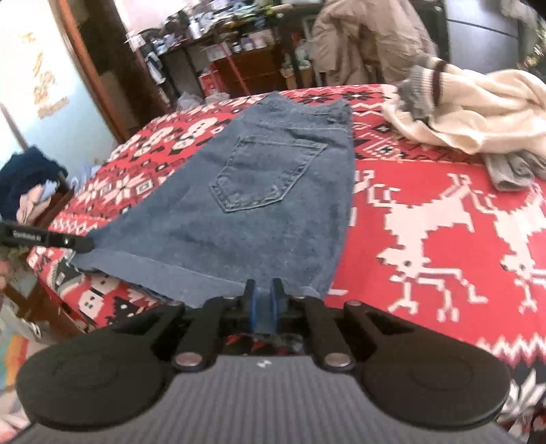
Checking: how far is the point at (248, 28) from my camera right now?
I'd estimate 137.4cm.
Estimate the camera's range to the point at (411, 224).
That's 19.1cm.
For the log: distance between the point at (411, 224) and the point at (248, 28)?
Close to 181.4cm.
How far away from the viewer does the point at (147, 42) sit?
The camera is 157.7cm from the point at (147, 42).
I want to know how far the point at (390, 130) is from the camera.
I'd say 30.0cm.
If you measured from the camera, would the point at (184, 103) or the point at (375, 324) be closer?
Should be the point at (375, 324).
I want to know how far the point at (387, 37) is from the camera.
About 65.1cm.
